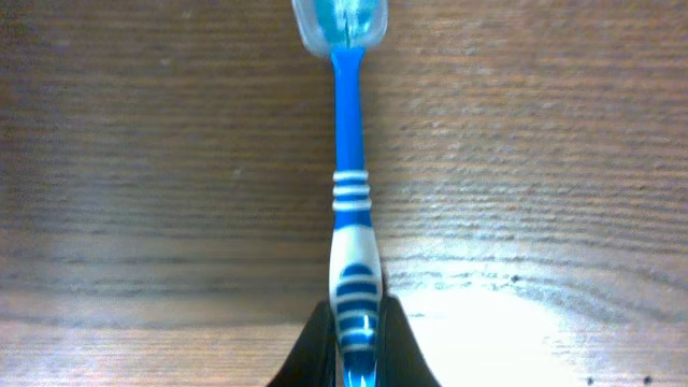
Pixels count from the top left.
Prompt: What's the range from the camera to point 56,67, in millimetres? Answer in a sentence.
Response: Its depth is about 85 millimeters.

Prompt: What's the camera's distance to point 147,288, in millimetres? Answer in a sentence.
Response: It's 97 millimeters away.

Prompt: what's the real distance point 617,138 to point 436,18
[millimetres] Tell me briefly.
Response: 57 millimeters

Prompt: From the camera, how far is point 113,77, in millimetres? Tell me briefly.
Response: Depth: 85 millimeters.

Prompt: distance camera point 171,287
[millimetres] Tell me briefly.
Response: About 97 millimeters from the camera.

